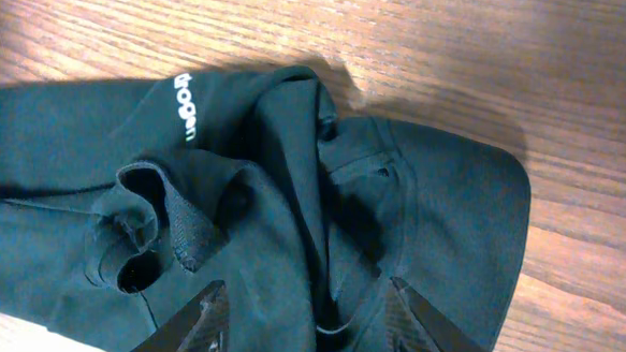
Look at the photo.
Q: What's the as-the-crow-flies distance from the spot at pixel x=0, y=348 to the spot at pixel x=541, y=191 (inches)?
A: The distance is about 15.6 in.
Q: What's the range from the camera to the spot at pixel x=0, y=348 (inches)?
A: Maybe 10.3 in.
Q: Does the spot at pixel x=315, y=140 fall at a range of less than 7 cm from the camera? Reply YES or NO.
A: NO.
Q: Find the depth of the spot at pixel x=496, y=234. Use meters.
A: About 0.193 m.
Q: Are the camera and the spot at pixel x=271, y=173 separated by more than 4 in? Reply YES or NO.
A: YES.
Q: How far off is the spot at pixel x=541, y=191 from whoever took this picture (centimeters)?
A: Somewhere near 19.9 cm.
